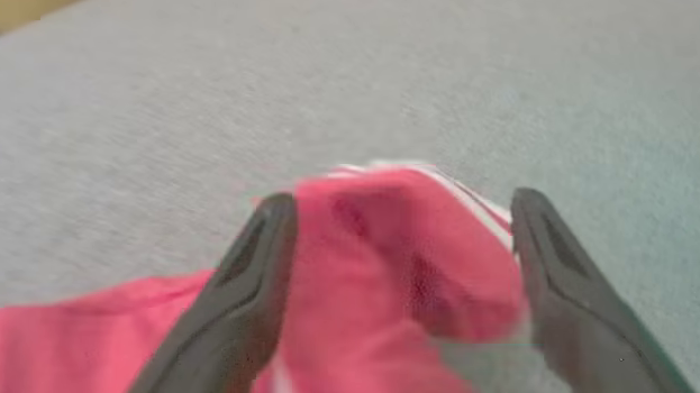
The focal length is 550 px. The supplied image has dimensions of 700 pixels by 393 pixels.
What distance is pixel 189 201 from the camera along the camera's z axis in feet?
0.72

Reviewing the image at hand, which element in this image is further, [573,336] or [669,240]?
[669,240]

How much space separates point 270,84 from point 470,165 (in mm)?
114

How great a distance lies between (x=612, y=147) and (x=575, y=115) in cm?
2.9

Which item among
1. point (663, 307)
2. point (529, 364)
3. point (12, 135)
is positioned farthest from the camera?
point (12, 135)

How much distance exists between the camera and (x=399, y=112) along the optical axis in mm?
275

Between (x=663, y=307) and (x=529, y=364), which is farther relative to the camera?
(x=663, y=307)

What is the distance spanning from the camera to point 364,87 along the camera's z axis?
0.959 ft

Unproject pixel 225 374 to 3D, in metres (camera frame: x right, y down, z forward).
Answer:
(-0.016, 0.023, 0.074)

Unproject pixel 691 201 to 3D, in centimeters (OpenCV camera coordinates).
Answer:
(15.9, 0.3, 24.2)

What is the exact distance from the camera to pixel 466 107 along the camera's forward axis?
11.21 inches

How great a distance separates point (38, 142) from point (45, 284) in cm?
8.7

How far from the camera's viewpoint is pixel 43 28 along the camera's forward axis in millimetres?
353

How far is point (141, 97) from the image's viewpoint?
0.908 ft

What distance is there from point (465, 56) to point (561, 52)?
66mm

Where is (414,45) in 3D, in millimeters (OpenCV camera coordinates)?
(40, -94, 334)

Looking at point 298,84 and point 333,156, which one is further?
point 298,84

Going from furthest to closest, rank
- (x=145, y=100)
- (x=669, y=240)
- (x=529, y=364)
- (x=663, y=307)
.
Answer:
(x=145, y=100) > (x=669, y=240) > (x=663, y=307) > (x=529, y=364)

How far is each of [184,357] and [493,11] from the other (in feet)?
1.20

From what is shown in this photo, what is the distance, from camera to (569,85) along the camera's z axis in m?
0.31

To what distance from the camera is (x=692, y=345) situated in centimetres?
19.0

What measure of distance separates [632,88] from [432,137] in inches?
5.57

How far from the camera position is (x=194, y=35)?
1.103 feet
